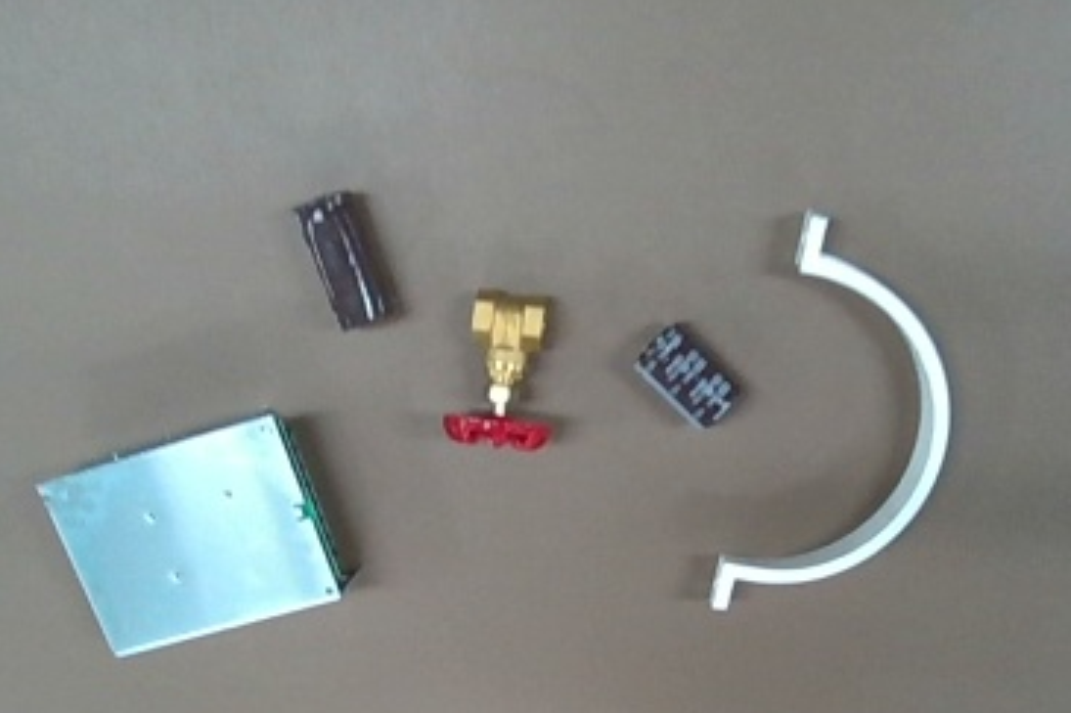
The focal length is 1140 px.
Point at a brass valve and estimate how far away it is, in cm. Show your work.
Pixel: (506, 321)
Edges: (510, 294), (510, 400)
Span in the image = 400 - 294 = 106 px
Physical span ≈ 5.0 cm
Distance = focal length · physical span / span in the image = 1140 · 5.0 / 106 = 53.8 cm
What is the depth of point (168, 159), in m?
0.55
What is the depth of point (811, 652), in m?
0.61
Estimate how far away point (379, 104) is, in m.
0.53
